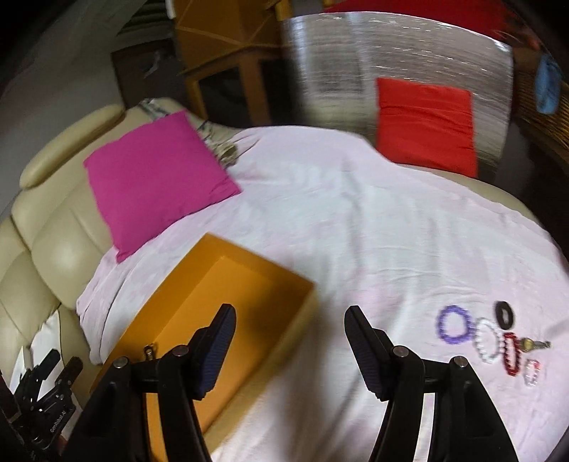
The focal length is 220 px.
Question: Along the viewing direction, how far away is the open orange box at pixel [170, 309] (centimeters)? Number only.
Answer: 30.7

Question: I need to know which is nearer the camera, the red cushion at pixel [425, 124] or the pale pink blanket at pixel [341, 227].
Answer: pale pink blanket

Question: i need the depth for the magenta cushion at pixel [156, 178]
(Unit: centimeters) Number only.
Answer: 46.6

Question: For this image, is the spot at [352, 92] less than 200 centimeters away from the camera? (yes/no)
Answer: yes

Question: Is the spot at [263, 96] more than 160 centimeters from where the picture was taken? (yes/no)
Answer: no

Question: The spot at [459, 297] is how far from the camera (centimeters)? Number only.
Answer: 24.3

